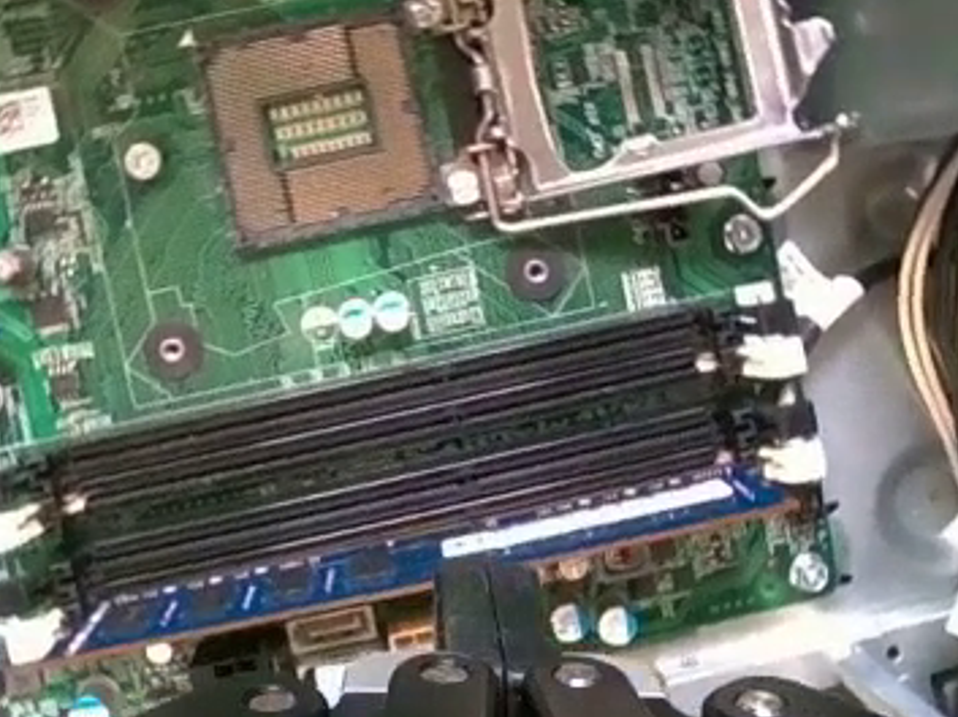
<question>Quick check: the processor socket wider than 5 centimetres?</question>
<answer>no</answer>
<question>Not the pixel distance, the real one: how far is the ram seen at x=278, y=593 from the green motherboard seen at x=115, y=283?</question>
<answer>Looks like 6.8 centimetres.</answer>
